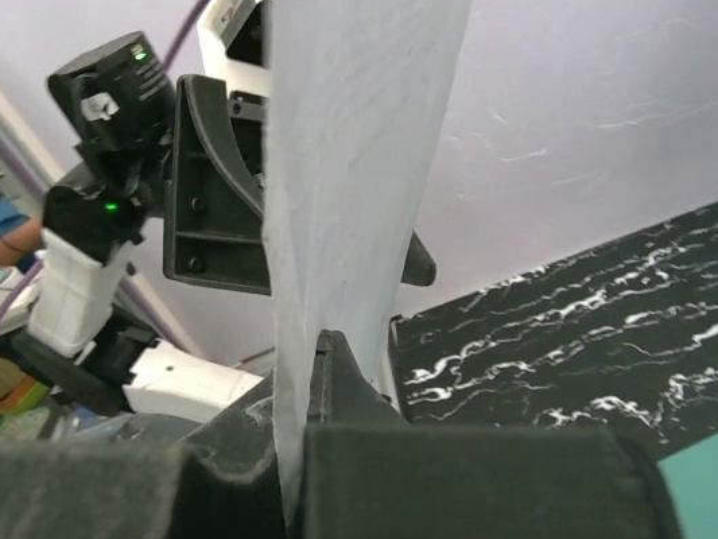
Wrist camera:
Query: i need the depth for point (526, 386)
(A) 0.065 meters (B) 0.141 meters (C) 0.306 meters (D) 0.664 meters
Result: D
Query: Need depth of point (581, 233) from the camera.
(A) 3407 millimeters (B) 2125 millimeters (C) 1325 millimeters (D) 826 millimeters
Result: D
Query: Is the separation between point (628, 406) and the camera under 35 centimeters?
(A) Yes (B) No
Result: B
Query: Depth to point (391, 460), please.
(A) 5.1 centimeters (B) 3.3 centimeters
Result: B
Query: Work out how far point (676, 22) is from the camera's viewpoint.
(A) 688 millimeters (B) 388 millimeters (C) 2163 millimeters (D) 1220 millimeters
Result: A
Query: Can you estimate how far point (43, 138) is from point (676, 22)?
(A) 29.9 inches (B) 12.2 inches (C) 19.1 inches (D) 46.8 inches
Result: A
